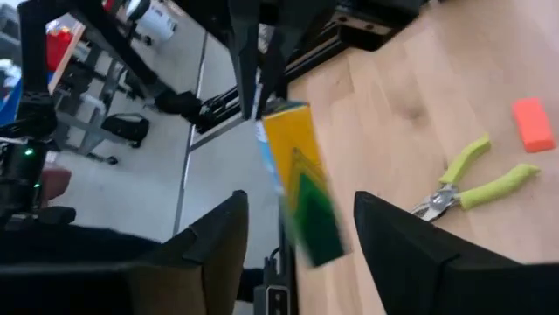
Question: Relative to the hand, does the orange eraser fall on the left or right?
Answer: Right, judging by the image.

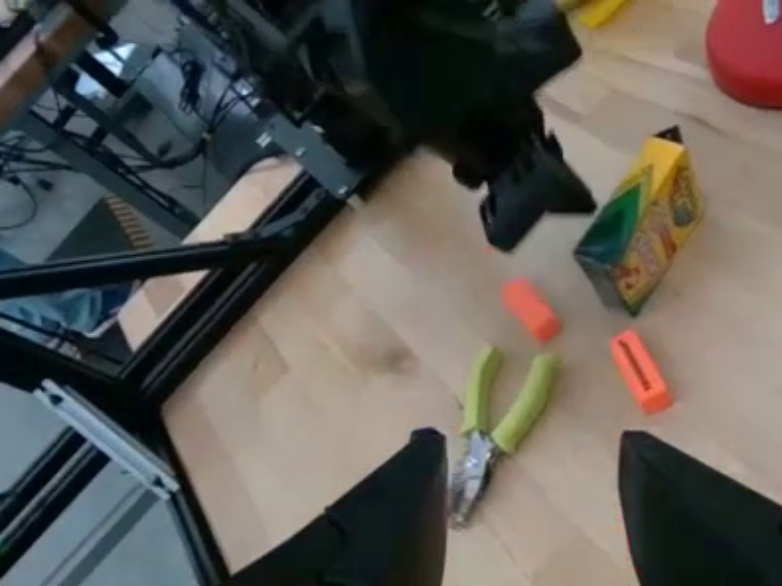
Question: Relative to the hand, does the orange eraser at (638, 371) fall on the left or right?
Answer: Right, judging by the image.

